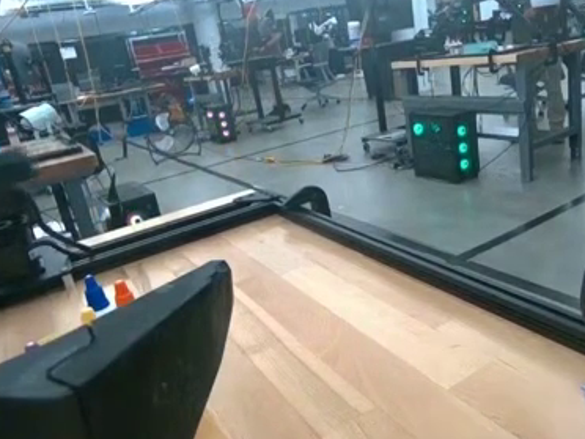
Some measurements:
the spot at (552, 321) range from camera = 0.4 m
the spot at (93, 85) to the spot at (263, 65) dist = 1.5 m
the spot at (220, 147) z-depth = 4.7 m
